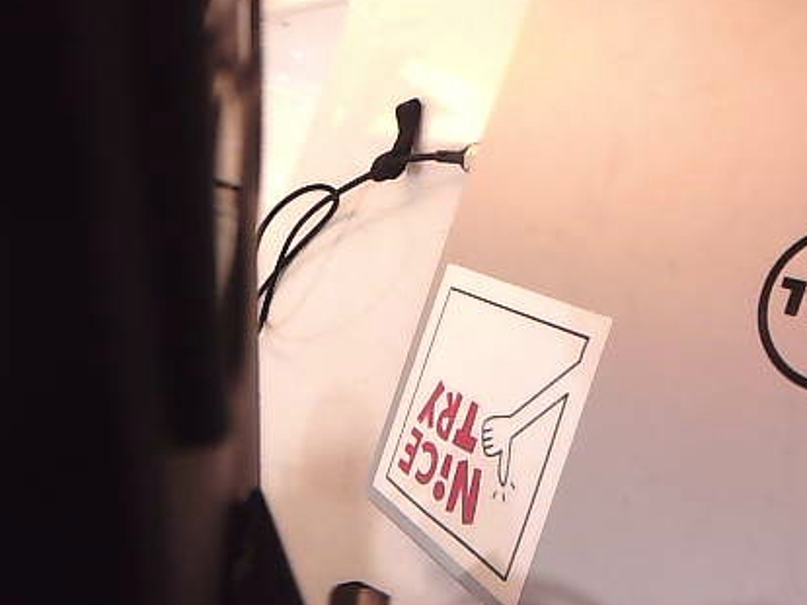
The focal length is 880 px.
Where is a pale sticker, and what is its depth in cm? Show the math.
Location: (490, 426)
Endpoints: (436, 559), (527, 289)
Size in pixels = sqrt((527 - 436)^2 + (559 - 289)^2) = 285 px
Physical size ≈ 9.6 cm
Distance from the camera = focal length * physical size / size in pixels = 880 * 9.6 / 285 = 29.6 cm
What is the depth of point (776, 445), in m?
0.21
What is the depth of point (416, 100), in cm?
44.3
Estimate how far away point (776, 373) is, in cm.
21.2
